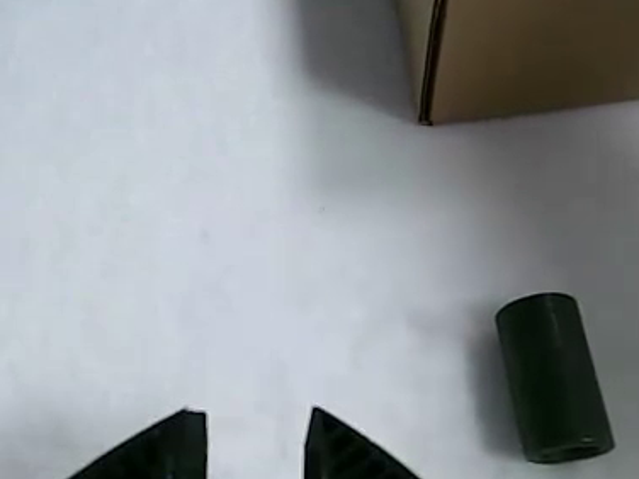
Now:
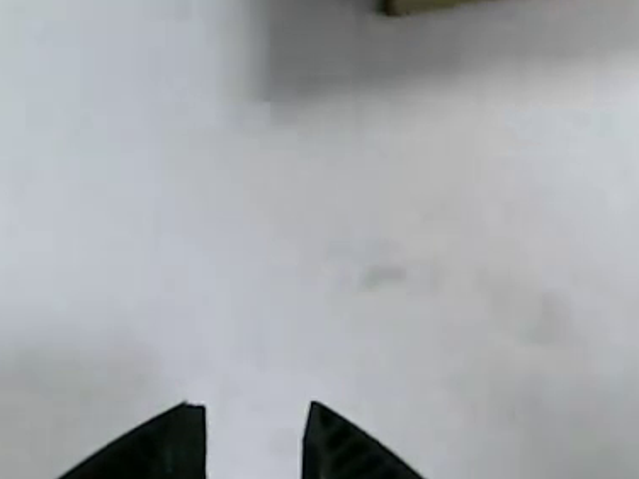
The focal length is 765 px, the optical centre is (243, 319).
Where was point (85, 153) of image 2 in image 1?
[143, 238]
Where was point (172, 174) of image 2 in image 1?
[223, 256]
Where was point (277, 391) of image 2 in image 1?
hidden
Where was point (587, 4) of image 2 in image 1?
[615, 119]
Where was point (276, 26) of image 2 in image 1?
[325, 136]
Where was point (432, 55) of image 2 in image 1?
[471, 159]
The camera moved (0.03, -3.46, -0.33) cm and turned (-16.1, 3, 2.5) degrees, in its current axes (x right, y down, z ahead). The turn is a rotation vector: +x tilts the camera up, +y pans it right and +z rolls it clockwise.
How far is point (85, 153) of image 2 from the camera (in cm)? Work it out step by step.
In image 1: (143, 238)
Lens distortion: small
Corrected for the turn = (143, 238) rotated by (16.1, -3, -2.5) degrees = (84, 12)
Parallax in y = 12 - 153 = -141 px
Pixels from centre = 12 - 319 = -307 px
Depth = (focal length * move down - pixels from centre * move ahead) / parallax = (765 * (-3.46) - (-307) * (-0.33)) / (-141) = (-2646.9 - 101.31) / (-141) = -2748.21 / (-141) = 19.5 cm
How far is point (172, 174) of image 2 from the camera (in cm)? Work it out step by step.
In image 1: (223, 256)
Lens distortion: small
Corrected for the turn = (223, 256) rotated by (16.1, -3, -2.5) degrees = (172, 30)
Parallax in y = 30 - 174 = -144 px
Pixels from centre = 30 - 319 = -289 px
Depth = (focal length * move down - pixels from centre * move ahead) / parallax = (765 * (-3.46) - (-289) * (-0.33)) / (-144) = (-2646.9 - 95.37) / (-144) = -2742.27 / (-144) = 19.0 cm
